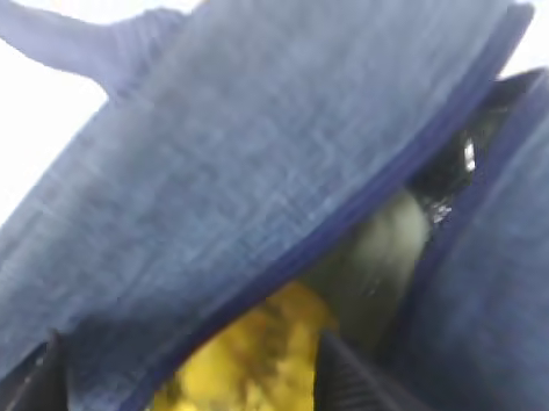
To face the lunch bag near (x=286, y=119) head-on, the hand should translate 19 mm right and 52 mm up.
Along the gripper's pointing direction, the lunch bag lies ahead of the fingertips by 10 mm.
